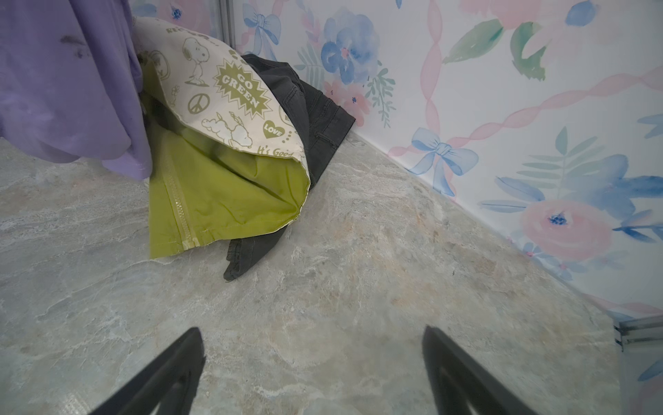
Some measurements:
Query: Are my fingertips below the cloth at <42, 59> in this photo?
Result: Yes
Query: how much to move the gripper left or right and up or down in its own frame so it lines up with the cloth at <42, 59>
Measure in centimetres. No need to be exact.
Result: Left by 18 cm, then up by 10 cm
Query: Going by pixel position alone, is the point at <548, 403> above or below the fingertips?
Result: Below
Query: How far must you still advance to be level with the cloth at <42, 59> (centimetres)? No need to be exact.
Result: 12 cm
